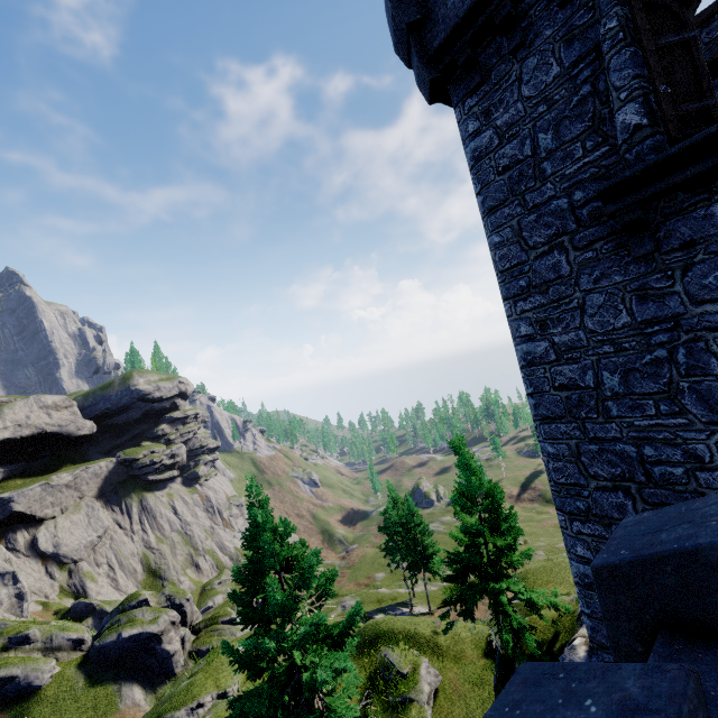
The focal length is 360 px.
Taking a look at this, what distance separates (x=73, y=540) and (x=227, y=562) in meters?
25.2

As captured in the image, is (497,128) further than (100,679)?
No

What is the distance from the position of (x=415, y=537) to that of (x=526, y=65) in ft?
147

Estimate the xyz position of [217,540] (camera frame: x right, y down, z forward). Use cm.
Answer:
(-2742, 3501, 6938)

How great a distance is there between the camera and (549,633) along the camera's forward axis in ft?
49.1

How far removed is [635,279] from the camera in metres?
6.36

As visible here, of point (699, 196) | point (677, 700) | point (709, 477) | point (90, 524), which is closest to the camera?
point (677, 700)

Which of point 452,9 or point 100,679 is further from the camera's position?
point 100,679

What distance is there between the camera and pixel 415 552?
42844 mm

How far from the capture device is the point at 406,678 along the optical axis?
682 inches

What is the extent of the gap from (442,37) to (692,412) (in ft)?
30.4

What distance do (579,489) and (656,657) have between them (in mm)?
4724

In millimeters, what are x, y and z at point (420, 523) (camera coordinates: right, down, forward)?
(7494, 20144, 44000)

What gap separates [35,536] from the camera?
165 ft

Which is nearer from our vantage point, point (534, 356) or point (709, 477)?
point (709, 477)

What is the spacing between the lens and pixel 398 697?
54.5ft

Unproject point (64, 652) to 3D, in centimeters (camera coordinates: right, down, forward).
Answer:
(-2184, 2176, 2662)

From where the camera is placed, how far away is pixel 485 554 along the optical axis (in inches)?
662

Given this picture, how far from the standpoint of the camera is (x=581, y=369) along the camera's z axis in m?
7.28

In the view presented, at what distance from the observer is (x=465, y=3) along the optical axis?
771cm

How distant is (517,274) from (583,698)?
7.39 m

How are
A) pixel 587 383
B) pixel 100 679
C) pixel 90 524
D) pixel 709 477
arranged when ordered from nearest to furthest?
pixel 709 477
pixel 587 383
pixel 100 679
pixel 90 524

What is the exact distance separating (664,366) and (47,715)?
38.3m
